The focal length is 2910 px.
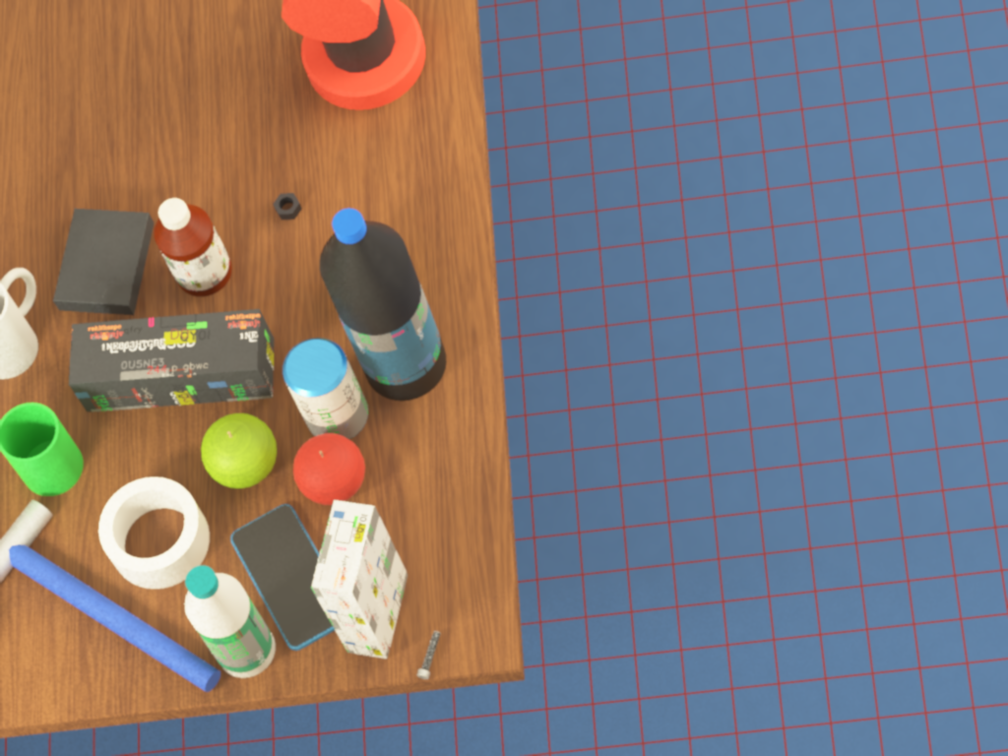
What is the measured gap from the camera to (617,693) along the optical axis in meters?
3.621

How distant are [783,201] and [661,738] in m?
0.763

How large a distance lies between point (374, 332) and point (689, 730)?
917 mm

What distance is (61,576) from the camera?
117.32 inches

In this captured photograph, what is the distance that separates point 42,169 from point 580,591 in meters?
0.912

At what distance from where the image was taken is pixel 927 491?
3.675m

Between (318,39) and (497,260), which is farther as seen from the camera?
(497,260)

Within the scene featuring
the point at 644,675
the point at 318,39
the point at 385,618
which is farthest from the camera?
the point at 644,675

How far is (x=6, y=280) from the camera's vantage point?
3.060 meters

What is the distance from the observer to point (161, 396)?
305.2cm

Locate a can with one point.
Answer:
(325,388)

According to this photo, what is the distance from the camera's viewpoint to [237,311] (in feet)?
9.940

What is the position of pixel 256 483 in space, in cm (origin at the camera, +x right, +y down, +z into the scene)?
(-25.5, 10.9, 299.6)

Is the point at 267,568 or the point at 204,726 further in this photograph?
the point at 204,726

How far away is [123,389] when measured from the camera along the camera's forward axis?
3.036 m

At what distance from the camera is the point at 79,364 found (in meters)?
3.030

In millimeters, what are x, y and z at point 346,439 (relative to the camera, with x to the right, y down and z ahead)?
(-160, 63, 2971)

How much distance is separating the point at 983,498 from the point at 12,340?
4.212ft
